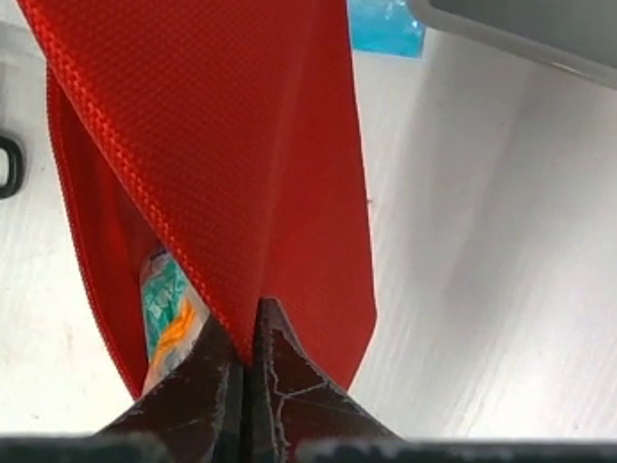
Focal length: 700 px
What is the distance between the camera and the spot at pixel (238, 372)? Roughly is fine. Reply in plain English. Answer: The depth of the spot at pixel (238, 372) is 4 inches.
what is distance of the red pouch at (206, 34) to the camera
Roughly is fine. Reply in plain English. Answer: The red pouch at (206, 34) is at a depth of 4 inches.
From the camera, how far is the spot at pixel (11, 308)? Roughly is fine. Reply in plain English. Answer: The distance between the lens and the spot at pixel (11, 308) is 14 inches.
